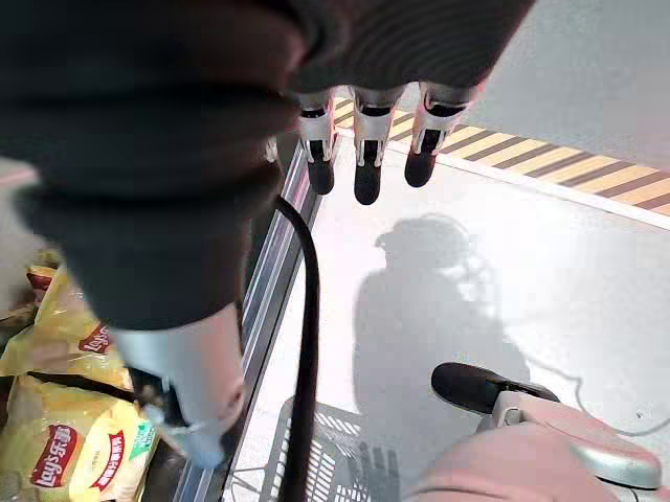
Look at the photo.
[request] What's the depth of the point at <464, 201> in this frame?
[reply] About 25.7 inches.
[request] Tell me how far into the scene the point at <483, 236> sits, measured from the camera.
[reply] About 25.0 inches.
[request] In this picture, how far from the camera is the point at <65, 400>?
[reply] About 17.4 inches.
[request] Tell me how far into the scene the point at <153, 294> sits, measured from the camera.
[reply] About 2.3 inches.
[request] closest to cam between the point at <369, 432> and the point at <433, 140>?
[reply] The point at <433, 140>.
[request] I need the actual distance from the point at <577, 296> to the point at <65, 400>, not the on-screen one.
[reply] About 32.3 inches.
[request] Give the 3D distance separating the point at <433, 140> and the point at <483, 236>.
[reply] About 21.5 inches.
